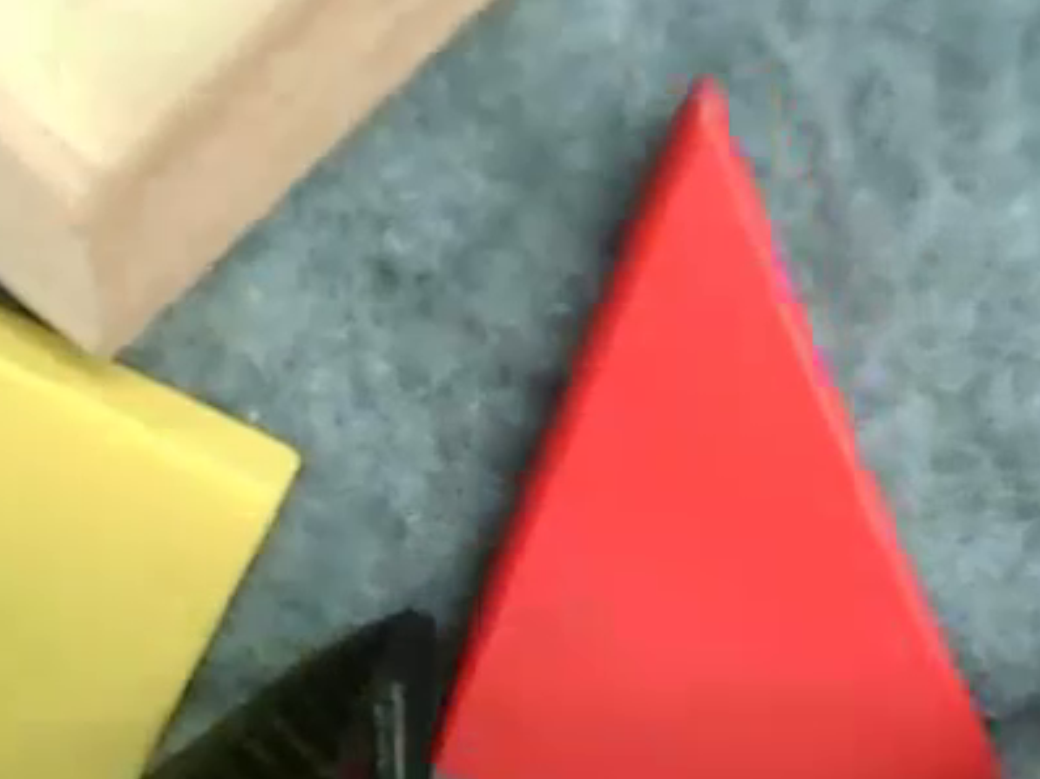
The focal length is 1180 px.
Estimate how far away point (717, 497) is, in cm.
10.0
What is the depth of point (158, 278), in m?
0.092
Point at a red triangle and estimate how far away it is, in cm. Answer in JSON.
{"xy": [727, 589], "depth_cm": 10.4}
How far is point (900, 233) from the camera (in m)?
0.098
